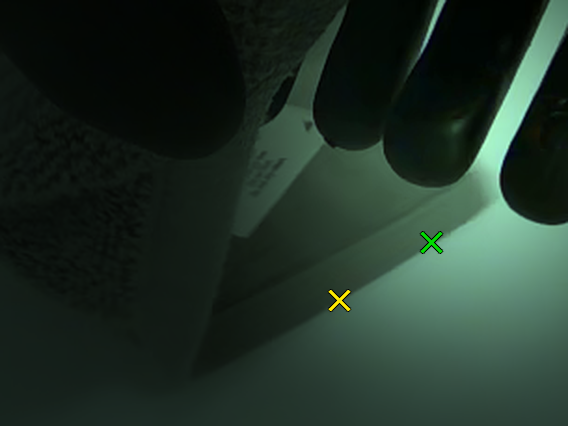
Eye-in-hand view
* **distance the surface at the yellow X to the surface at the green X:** 3 inches
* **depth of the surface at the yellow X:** 16 inches
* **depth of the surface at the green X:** 17 inches
